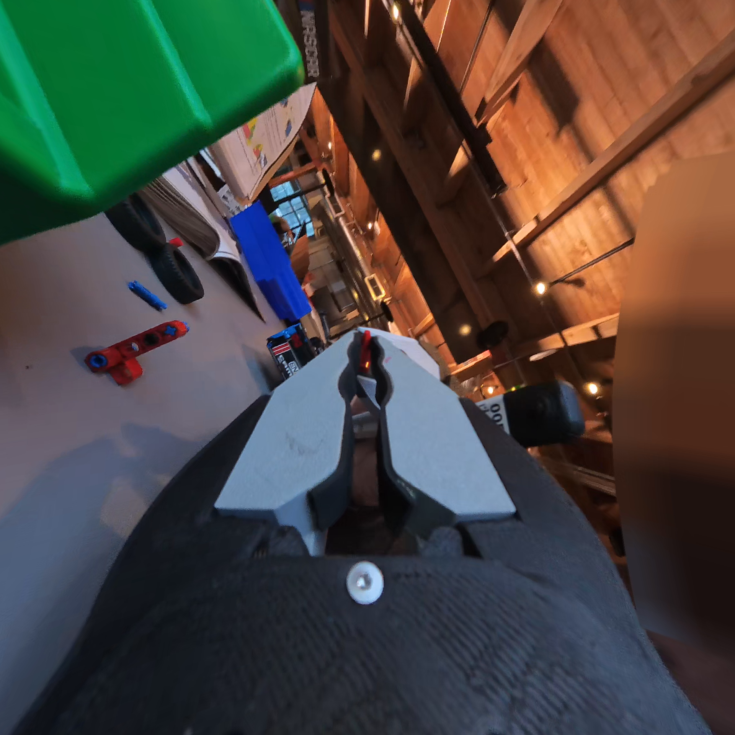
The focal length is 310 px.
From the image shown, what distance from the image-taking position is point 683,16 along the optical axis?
1.803 meters

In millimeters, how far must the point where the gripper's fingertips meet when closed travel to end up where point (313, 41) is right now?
470

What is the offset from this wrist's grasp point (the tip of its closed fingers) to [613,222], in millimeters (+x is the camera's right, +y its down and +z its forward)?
(2153, -1248, 2543)

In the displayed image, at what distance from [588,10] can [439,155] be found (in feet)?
8.232

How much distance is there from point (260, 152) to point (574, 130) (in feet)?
10.668

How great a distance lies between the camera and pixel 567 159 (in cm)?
283.6

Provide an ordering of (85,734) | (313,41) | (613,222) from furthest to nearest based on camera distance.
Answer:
(613,222), (313,41), (85,734)

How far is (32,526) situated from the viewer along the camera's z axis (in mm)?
73

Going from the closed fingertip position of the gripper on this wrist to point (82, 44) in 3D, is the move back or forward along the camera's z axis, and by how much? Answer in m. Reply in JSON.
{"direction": "back", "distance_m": 0.092}

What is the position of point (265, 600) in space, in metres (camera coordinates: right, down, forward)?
(-0.016, 0.036, 0.048)

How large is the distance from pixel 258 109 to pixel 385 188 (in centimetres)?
553.8

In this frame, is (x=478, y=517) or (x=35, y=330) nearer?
(x=478, y=517)

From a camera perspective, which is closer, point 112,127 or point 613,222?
point 112,127

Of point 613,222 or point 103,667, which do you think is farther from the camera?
point 613,222

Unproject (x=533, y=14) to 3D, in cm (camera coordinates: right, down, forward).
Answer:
(125.0, -265.0, 231.7)

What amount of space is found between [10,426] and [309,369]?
0.077 metres

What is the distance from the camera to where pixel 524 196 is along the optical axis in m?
3.478

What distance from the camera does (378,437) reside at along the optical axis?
0.086 metres

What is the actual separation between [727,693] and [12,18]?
0.378 m

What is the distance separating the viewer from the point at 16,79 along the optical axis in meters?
0.057

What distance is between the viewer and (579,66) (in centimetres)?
240.7

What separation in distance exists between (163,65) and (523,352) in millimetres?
4760

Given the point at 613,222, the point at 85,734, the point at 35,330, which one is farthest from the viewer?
the point at 613,222

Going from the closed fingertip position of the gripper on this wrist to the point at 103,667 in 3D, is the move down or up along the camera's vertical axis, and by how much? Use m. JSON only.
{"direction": "down", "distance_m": 0.056}

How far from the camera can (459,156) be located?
372.4 cm

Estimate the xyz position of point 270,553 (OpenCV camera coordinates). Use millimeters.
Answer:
(-18, 35, 57)

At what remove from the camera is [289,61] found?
0.217ft
